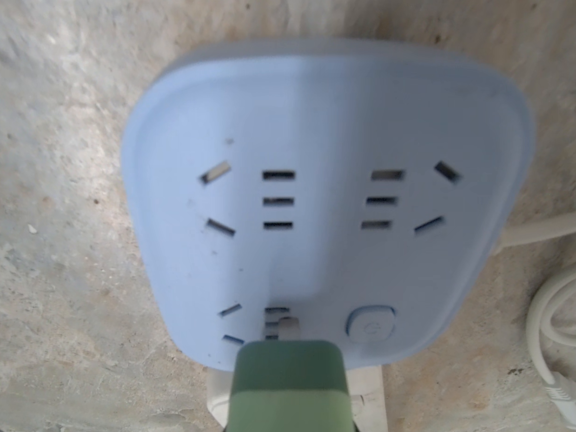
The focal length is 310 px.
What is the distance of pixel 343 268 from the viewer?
9.5cm

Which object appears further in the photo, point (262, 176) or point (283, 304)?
point (283, 304)

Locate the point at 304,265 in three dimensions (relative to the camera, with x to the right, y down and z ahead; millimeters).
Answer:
(5, 14, 93)

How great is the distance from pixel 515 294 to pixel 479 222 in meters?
0.099

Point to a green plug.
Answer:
(288,393)

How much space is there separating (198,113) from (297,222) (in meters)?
0.035

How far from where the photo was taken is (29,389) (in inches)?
5.80

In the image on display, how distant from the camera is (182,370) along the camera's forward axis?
15.5 centimetres

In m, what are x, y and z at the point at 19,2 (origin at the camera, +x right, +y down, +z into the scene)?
(-0.064, -0.047, 0.080)

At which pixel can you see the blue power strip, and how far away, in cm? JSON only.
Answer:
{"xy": [326, 118], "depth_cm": 7.3}

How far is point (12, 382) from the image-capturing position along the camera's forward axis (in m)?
0.143

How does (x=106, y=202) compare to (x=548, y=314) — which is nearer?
(x=106, y=202)

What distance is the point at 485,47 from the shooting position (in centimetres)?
10.0

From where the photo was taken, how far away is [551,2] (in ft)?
0.318

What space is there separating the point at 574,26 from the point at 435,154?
0.213ft

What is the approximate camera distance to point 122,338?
0.138 metres

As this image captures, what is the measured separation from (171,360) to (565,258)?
199 mm

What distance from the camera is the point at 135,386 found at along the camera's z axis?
157 mm

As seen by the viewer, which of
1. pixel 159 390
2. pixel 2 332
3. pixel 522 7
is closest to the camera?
pixel 522 7
